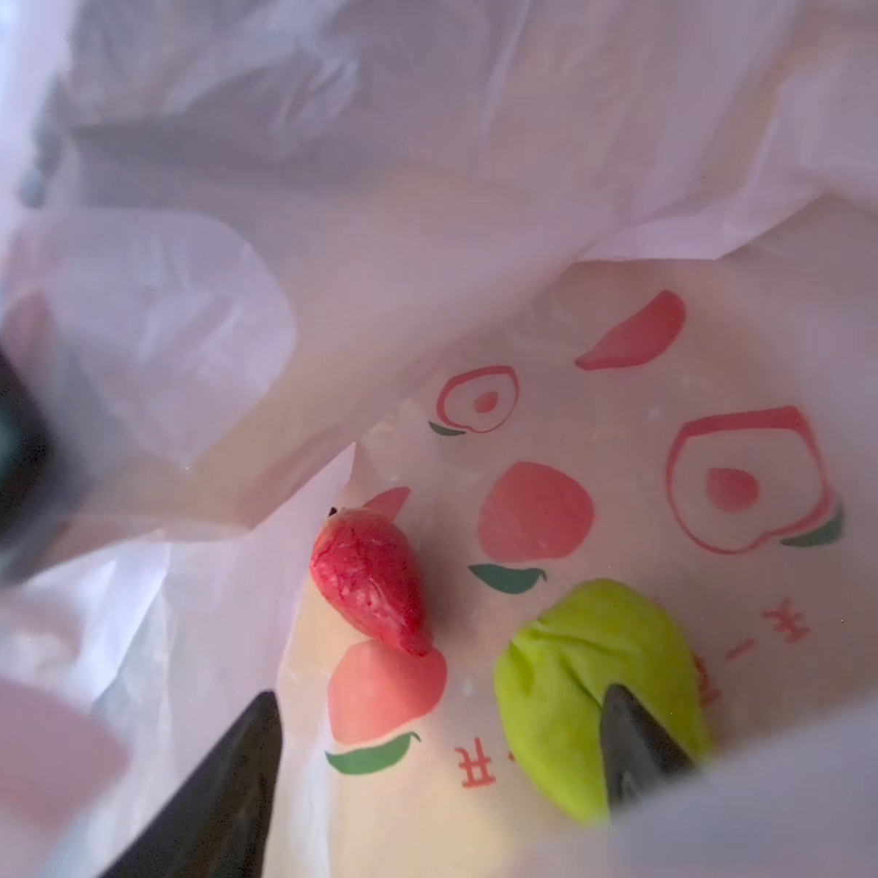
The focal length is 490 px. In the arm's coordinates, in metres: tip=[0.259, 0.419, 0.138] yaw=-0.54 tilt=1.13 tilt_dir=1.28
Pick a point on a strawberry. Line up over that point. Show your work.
Strawberry: pixel (367, 582)
Going straight down, the gripper lands at: (545, 742)
Offset right in the picture: about -0.079 m
Offset up in the picture: about 0.062 m
Picture right, in the arm's axes = (cos(yaw), sin(yaw)) = (cos(-0.54), sin(-0.54)) = (0.858, -0.514)
Picture up, in the arm's axes = (-sin(yaw), cos(yaw)) = (0.514, 0.858)
Move = offset right * picture right + offset up * picture up = -0.079 * (0.858, -0.514) + 0.062 * (0.514, 0.858) = (-0.036, 0.094) m
Target = tip + move = (0.259, 0.419) + (-0.036, 0.094) = (0.223, 0.513) m
Distance to move = sqrt((-0.036)^2 + 0.094^2) = 0.101 m
Lined up already (within 0.02 m)? 0.101 >= 0.02, so no
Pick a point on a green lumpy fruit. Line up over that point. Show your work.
Green lumpy fruit: pixel (576, 668)
Going straight down, the gripper lands at: (545, 742)
Offset right in the picture: about 0.012 m
Offset up in the picture: about 0.019 m
Picture right, in the arm's axes = (cos(yaw), sin(yaw)) = (cos(-0.54), sin(-0.54)) = (0.858, -0.514)
Picture up, in the arm's axes = (-sin(yaw), cos(yaw)) = (0.514, 0.858)
Move = offset right * picture right + offset up * picture up = 0.012 * (0.858, -0.514) + 0.019 * (0.514, 0.858) = (0.020, 0.010) m
Target = tip + move = (0.259, 0.419) + (0.020, 0.010) = (0.279, 0.429) m
Distance to move = sqrt(0.020^2 + 0.010^2) = 0.022 m
Lined up already (within 0.02 m)? 0.022 >= 0.02, so no
